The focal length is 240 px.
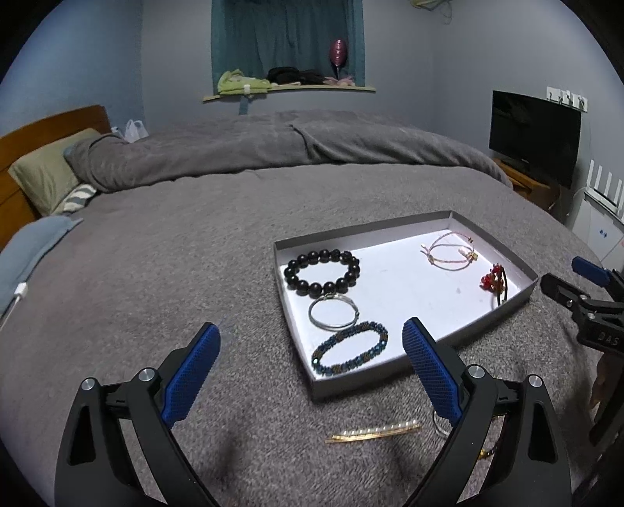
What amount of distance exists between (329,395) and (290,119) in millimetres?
1194

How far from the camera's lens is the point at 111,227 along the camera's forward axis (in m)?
0.453

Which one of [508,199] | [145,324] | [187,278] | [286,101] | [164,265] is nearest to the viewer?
[145,324]

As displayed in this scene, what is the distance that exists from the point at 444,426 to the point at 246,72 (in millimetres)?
2946

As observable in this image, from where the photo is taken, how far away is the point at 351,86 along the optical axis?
1.855 m

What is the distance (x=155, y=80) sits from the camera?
57.42 inches

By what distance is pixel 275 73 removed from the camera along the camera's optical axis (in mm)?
1776

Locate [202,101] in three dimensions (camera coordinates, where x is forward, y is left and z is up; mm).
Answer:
(1727, 1021, 1462)

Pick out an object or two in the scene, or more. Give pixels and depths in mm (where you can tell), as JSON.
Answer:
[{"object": "pink cord bracelet", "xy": [449, 256]}, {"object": "silver ring bangle", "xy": [332, 310]}, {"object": "gold pearl hair pin", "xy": [373, 432], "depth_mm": 133}, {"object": "blue bead bracelet", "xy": [350, 348]}, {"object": "grey blanket", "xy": [156, 293], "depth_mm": 273}, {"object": "black bead bracelet", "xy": [324, 272]}]

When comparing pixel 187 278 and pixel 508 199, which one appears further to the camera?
pixel 508 199

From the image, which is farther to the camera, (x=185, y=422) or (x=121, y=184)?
(x=121, y=184)

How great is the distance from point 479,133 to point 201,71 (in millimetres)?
2529

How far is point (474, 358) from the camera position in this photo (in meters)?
0.170

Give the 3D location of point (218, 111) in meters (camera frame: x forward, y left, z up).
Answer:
(1.815, 0.864, 1.361)

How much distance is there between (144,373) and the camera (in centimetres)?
6.3

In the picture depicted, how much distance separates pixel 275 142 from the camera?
2.291 feet

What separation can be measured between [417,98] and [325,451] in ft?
8.931

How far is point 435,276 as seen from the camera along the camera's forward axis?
0.270m
